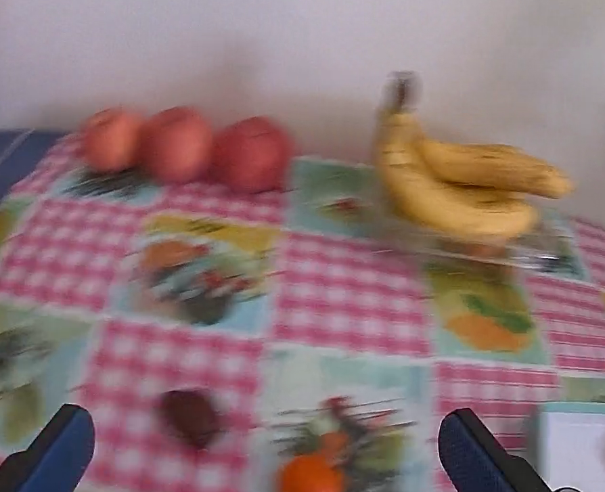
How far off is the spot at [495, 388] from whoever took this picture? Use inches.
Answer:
11.3 in
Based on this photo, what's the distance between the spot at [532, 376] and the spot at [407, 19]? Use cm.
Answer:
35.6 cm
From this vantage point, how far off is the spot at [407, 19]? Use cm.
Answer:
37.6 cm
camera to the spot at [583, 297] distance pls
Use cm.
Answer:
38.3 cm
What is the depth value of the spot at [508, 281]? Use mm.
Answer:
378 mm
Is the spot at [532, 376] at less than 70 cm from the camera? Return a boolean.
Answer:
true
